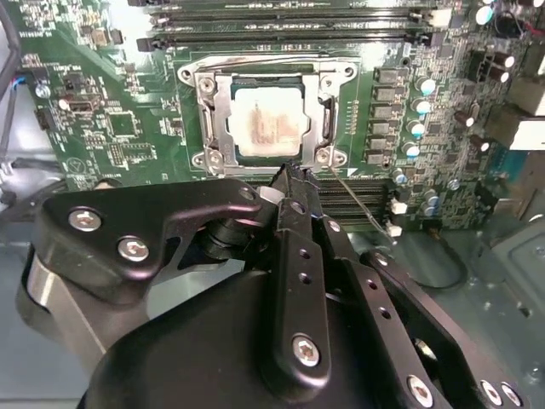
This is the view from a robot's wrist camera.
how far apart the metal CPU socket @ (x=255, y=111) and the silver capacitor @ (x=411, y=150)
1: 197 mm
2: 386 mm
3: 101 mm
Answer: 3
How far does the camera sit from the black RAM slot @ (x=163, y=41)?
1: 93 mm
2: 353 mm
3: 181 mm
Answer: 3
